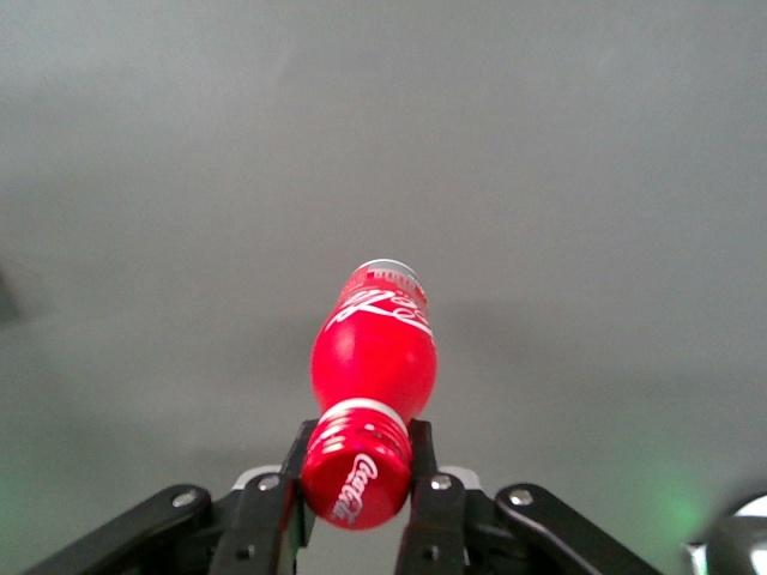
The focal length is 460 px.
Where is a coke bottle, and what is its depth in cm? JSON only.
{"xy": [374, 353], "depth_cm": 16.6}
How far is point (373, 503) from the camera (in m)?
0.123
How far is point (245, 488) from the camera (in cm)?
10.8
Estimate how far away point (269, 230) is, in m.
0.409
